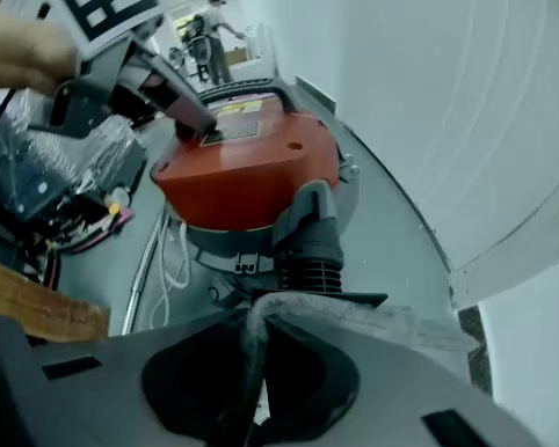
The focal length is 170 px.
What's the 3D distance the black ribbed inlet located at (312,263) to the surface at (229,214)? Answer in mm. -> About 80 millimetres apart.
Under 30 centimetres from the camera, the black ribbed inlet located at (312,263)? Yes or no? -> Yes.
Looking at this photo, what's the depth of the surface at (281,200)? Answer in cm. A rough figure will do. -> About 14 centimetres.
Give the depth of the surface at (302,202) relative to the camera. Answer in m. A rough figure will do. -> The surface at (302,202) sits about 0.12 metres away.
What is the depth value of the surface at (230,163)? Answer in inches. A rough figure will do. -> About 5 inches.
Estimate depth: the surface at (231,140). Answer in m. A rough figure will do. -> It's roughly 0.15 metres from the lens.
